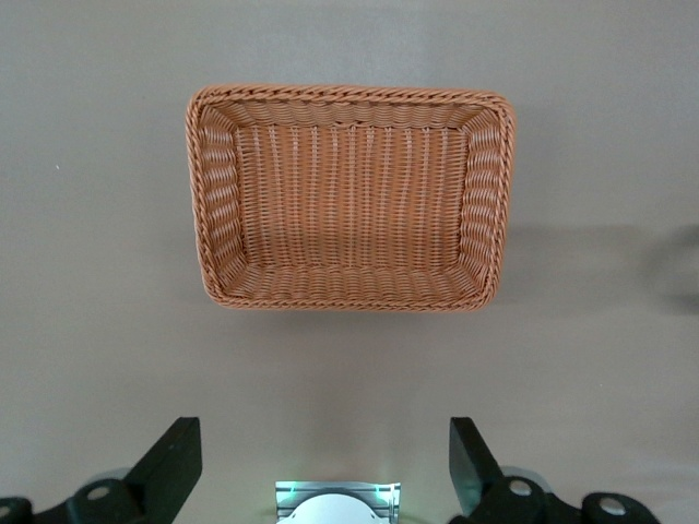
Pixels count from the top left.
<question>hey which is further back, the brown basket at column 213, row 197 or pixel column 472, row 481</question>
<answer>The brown basket at column 213, row 197.</answer>
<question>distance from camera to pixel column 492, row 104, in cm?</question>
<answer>42.9 cm.</answer>
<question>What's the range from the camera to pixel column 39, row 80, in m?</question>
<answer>0.475 m.</answer>
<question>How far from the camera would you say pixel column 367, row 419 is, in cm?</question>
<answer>61.3 cm.</answer>
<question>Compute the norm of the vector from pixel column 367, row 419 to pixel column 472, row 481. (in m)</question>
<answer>0.518 m.</answer>
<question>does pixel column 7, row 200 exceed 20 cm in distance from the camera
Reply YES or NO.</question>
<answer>YES.</answer>
